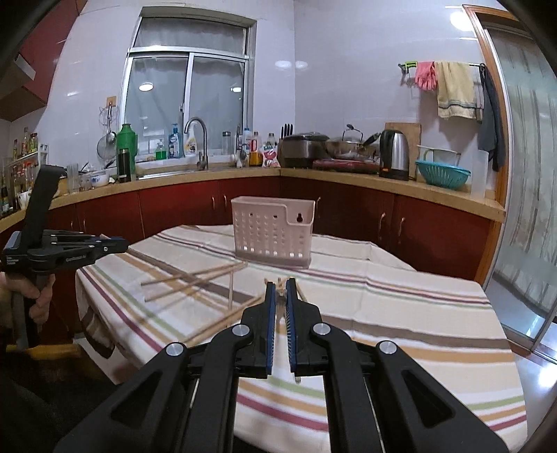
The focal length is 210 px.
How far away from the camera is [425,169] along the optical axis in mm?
784

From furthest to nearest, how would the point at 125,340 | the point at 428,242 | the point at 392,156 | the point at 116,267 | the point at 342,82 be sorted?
the point at 342,82
the point at 392,156
the point at 428,242
the point at 116,267
the point at 125,340

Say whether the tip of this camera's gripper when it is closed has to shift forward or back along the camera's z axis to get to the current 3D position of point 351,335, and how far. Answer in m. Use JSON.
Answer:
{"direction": "forward", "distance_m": 0.149}

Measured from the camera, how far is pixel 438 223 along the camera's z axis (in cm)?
55.4

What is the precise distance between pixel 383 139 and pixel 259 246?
2.312ft

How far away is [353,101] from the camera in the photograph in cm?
126.0

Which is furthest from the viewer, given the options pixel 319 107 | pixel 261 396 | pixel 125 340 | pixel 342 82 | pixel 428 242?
pixel 319 107

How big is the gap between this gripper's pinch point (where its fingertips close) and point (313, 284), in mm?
299

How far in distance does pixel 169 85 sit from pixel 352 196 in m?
1.67

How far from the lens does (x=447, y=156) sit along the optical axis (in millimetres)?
717

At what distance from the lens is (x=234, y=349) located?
2.76 inches

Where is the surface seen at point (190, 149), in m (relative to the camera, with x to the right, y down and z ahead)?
(-0.661, -0.645, 1.409)

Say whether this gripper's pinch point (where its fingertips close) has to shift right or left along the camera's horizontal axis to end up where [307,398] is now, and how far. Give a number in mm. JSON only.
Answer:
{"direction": "right", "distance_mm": 30}

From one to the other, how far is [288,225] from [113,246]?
332 mm

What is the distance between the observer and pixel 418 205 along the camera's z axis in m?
0.60

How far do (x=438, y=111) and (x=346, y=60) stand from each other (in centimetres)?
86.0

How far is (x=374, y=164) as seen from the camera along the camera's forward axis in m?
1.06

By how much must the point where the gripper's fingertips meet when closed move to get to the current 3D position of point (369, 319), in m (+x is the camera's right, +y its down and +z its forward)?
(0.145, 0.100, 0.178)

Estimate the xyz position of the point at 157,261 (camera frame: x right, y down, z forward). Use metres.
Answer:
(-0.315, 0.067, 0.488)

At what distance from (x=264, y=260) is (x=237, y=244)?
0.256 feet

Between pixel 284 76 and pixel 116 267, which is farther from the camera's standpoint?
pixel 284 76

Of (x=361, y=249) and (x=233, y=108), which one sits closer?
(x=361, y=249)

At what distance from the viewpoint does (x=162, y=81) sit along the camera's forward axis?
1.21 meters

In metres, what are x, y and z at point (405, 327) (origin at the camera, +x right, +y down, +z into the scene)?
(0.204, 0.148, 0.278)

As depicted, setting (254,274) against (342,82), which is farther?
(342,82)

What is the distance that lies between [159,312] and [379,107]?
153.6cm

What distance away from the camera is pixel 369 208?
774 millimetres
